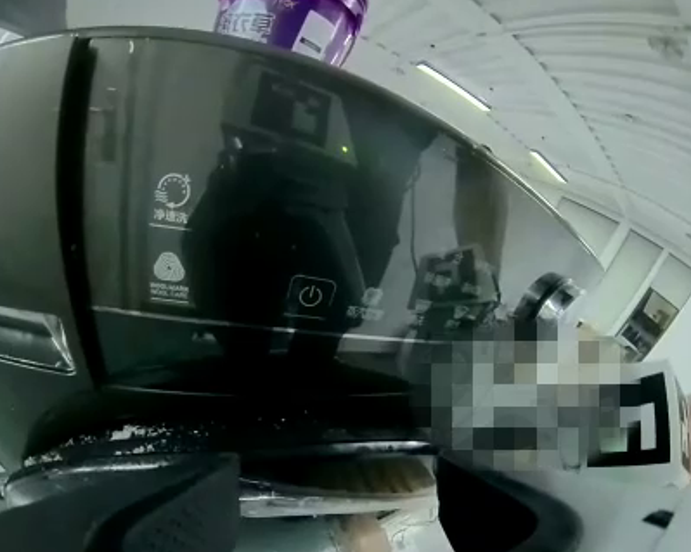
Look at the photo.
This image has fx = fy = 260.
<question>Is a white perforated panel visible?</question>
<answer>No.</answer>
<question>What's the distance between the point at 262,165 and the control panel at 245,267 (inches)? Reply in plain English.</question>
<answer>Just about 1.3 in.</answer>
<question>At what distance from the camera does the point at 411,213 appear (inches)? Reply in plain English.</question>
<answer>3.9 in or so.</answer>
